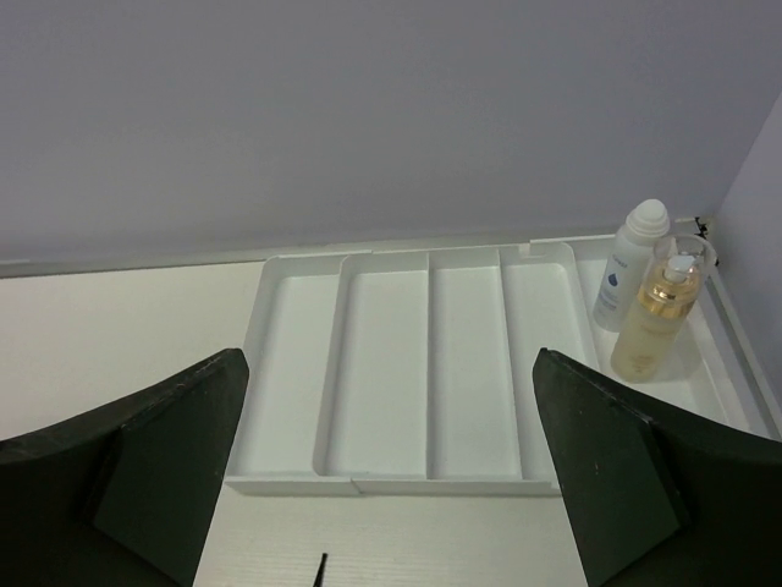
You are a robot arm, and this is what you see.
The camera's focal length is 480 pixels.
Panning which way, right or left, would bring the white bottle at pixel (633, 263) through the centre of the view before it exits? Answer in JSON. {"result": "right"}
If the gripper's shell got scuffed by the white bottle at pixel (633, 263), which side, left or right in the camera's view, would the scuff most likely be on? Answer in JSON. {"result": "right"}
